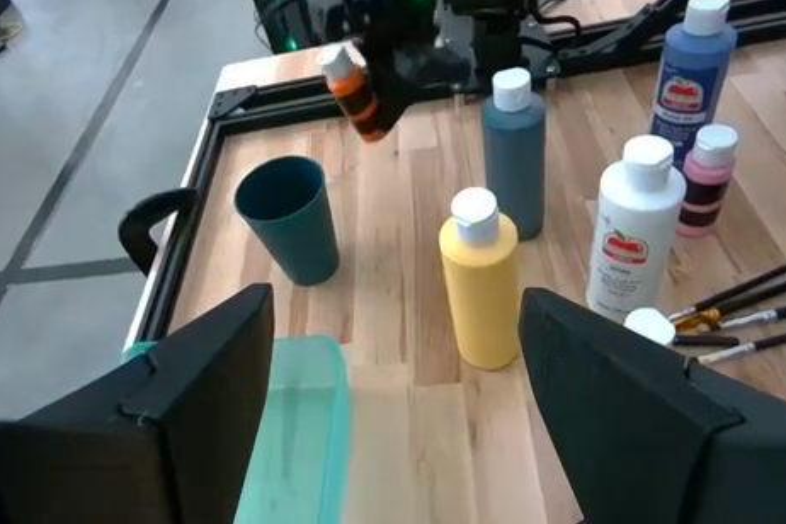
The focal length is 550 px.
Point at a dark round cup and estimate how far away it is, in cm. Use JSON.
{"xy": [286, 220], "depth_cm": 45.0}
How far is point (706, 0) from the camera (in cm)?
41.9
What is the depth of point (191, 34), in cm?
301.0
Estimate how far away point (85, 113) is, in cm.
269.0
